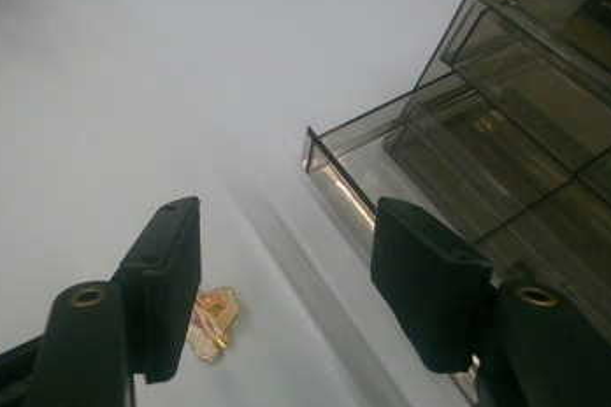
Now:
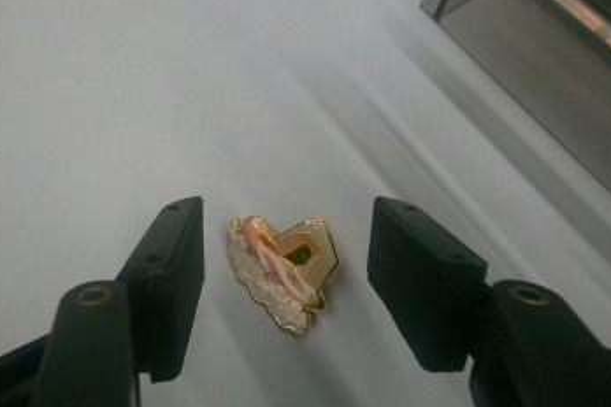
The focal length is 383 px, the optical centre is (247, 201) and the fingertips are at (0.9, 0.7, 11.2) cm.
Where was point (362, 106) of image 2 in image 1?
[271, 217]
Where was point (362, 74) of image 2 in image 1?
[273, 195]
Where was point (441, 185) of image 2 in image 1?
[315, 272]
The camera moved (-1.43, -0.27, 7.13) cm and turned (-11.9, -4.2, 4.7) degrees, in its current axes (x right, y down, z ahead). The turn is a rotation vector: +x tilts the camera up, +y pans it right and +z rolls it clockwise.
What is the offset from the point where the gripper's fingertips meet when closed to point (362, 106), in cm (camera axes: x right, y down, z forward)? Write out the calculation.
Match in image 1: (271, 217)
Lens distortion: small
Without the rotation = (271, 217) rotated by (11.9, 4.2, -4.7) degrees = (298, 133)
Parallax in x = 298 - 362 = -64 px
Pixels from centre = 298 - 247 = 51 px
Depth = (focal length * move right - pixels from centre * move ahead) / parallax = (383 * (-1.43) - 51 * 7.13) / (-64) = (-547.69 - 363.63) / (-64) = -911.32 / (-64) = 14.2 cm
Right of the camera = (x - centre x) * depth / focal length = (362 - 247) * 14.2 / 383 = 4.3 cm
Down from the camera = (y - centre y) * depth / focal length = (106 - 201) * 14.2 / 383 = -3.5 cm
Offset = (right, down, depth) - fingertips = (4.3, -3.5, 14.2) - (0.9, 0.7, 11.2) = (3.4, -4.2, 3.0) cm
Between the fingers? no
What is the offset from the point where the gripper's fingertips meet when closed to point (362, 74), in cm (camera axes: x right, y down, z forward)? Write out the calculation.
Match in image 1: (273, 195)
Lens distortion: small
Without the rotation = (273, 195) rotated by (11.9, 4.2, -4.7) degrees = (299, 110)
Parallax in x = 299 - 362 = -63 px
Pixels from centre = 299 - 247 = 52 px
Depth = (focal length * move right - pixels from centre * move ahead) / parallax = (383 * (-1.43) - 52 * 7.13) / (-63) = (-547.69 - 370.76) / (-63) = -918.45 / (-63) = 14.6 cm
Right of the camera = (x - centre x) * depth / focal length = (362 - 247) * 14.6 / 383 = 4.4 cm
Down from the camera = (y - centre y) * depth / focal length = (74 - 201) * 14.6 / 383 = -4.8 cm
Offset = (right, down, depth) - fingertips = (4.4, -4.8, 14.6) - (0.9, 0.7, 11.2) = (3.5, -5.5, 3.4) cm
Between the fingers? no
